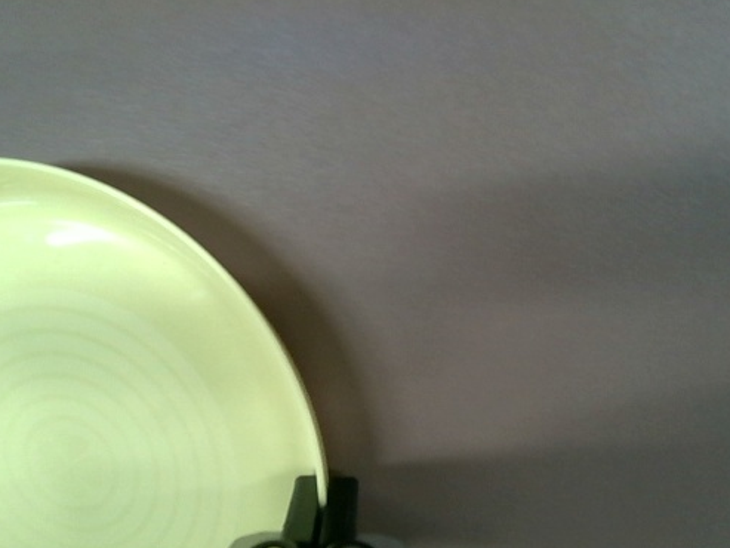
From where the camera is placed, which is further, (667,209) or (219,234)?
(219,234)

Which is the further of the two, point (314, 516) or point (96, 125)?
point (96, 125)

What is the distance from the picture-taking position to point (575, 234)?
0.456 feet

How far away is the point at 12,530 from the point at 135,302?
0.10 m

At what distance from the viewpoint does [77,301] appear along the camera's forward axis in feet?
0.53

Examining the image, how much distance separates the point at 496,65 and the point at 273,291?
7.9cm

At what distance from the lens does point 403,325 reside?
150 millimetres

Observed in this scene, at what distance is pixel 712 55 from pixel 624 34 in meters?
0.02

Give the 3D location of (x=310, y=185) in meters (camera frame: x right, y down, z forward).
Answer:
(-0.014, -0.022, 0.148)

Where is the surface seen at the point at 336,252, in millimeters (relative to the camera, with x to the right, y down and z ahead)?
(-7, -5, 150)

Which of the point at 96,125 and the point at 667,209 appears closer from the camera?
the point at 667,209

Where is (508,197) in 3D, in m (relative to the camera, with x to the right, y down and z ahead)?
(0.035, -0.018, 0.140)

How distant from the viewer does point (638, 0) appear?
12.9 centimetres

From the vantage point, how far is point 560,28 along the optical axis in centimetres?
13.3

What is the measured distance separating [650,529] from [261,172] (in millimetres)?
139

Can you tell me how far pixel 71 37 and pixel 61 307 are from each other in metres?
0.07

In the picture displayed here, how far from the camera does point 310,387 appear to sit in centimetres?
15.7

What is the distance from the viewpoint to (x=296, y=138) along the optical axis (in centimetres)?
14.7

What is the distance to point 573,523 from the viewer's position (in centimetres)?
15.0

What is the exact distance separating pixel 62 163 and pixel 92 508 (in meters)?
0.10

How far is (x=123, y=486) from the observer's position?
171 mm
